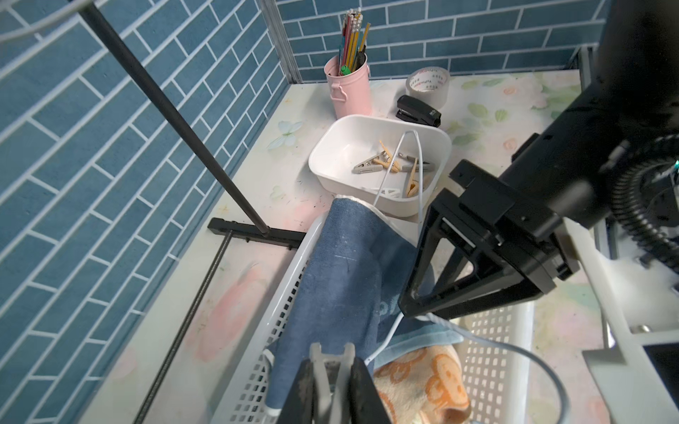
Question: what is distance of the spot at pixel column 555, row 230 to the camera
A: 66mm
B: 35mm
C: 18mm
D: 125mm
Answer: D: 125mm

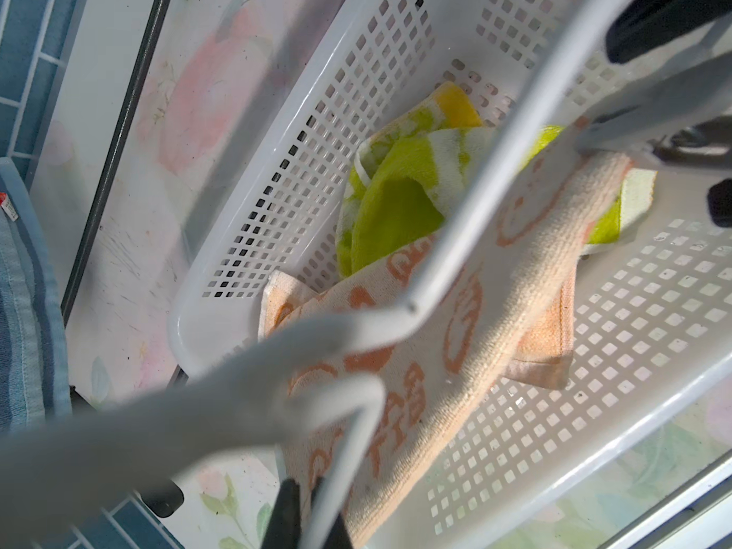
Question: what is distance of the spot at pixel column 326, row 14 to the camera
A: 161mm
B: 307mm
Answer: B: 307mm

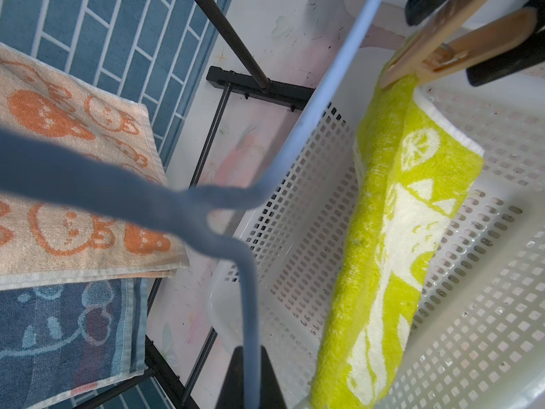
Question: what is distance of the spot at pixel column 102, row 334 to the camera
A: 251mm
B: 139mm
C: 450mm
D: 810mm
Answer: A: 251mm

